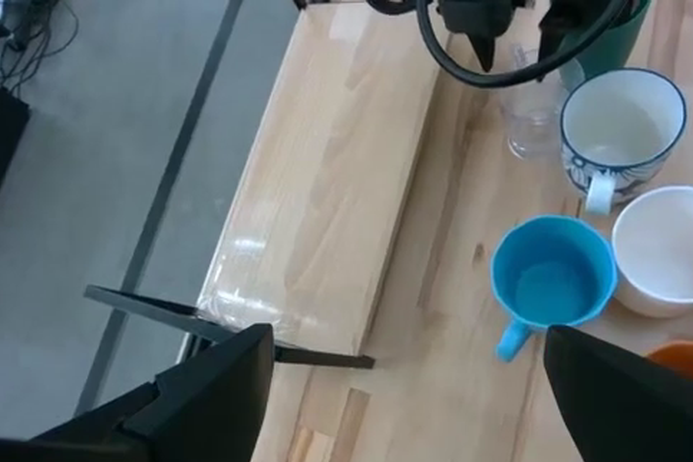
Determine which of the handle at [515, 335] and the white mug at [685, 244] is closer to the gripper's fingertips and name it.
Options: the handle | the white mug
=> the handle
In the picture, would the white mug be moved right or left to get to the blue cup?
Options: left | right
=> left
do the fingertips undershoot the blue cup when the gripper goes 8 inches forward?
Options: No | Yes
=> Yes
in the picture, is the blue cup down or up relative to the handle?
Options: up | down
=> up
